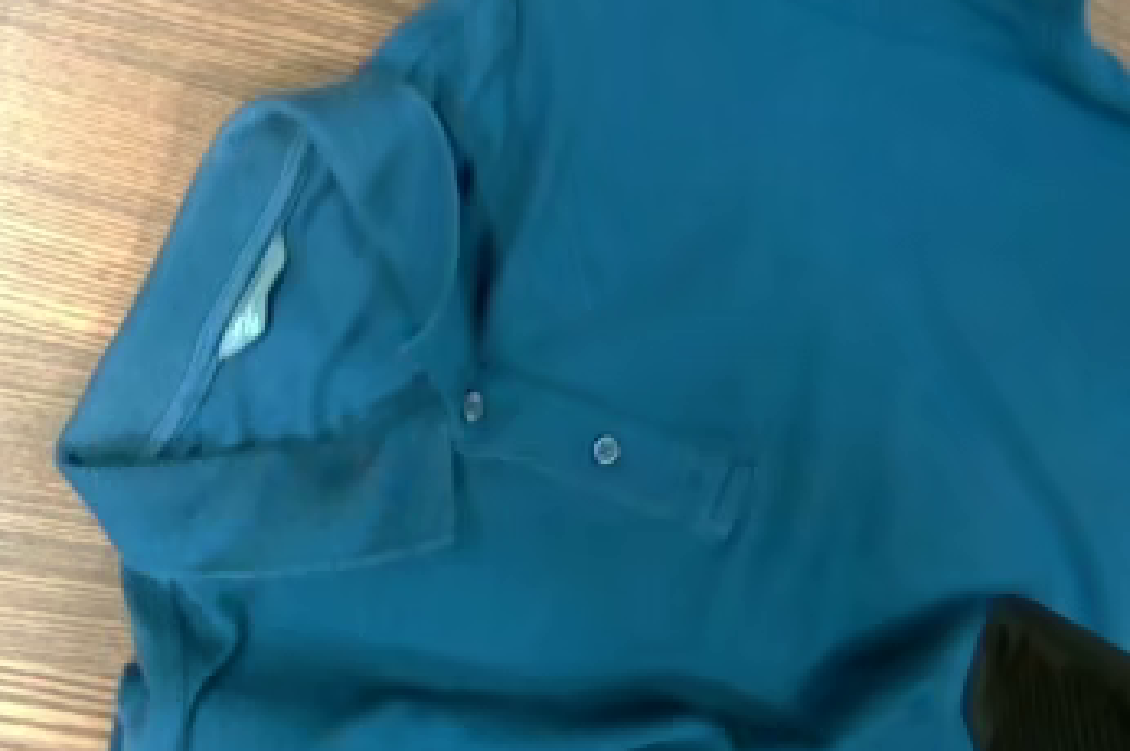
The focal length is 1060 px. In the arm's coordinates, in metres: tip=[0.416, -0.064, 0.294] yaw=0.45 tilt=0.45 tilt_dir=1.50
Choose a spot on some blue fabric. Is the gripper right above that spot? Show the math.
Blue fabric: pixel (808, 334)
Where the gripper would land: (269, 311)
Error right in the image: about 0.223 m
Error up in the image: about -0.013 m
Image right, in the arm's axes = (cos(yaw), sin(yaw)) = (cos(0.45), sin(0.45)) = (0.900, 0.435)
Image up, in the arm's axes = (-sin(yaw), cos(yaw)) = (-0.435, 0.900)
Move = error right * image right + error up * image up = 0.223 * (0.900, 0.435) + (-0.013) * (-0.435, 0.900) = (0.206, 0.085) m
New position = tip + move = (0.416, -0.064) + (0.206, 0.085) = (0.622, 0.021) m
Length of the move = sqrt(0.206^2 + 0.085^2) = 0.223 m
Lined up (within 0.02 m)? 0.223 >= 0.02, so no
